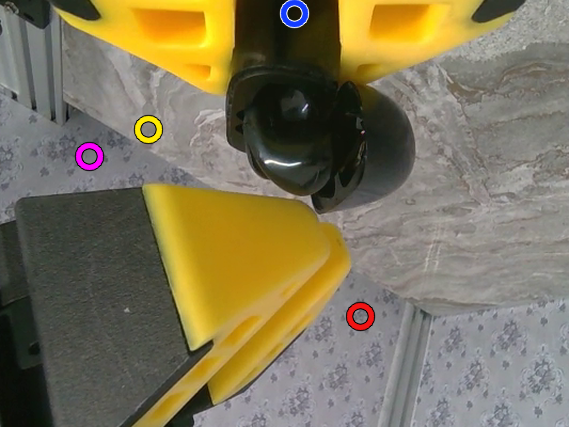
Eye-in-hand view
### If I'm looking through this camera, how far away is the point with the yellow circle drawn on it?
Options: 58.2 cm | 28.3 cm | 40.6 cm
58.2 cm

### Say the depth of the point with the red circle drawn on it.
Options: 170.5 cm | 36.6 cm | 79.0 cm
79.0 cm

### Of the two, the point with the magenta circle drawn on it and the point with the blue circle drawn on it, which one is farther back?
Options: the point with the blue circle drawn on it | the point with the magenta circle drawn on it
the point with the magenta circle drawn on it

